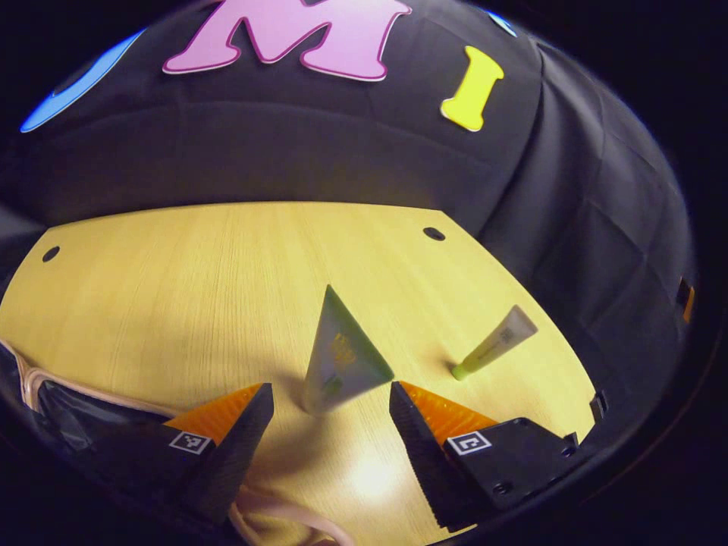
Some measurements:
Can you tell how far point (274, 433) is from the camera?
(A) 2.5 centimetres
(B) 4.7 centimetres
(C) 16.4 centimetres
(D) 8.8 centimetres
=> C
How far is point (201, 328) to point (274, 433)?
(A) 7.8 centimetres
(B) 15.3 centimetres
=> B
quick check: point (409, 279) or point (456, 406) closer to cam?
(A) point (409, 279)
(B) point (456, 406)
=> B
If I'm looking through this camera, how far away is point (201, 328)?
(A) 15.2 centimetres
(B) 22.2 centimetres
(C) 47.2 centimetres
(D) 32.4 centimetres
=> B
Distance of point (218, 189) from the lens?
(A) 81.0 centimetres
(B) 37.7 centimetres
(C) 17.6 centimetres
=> B
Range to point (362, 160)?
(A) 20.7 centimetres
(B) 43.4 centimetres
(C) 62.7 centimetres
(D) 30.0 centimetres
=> B
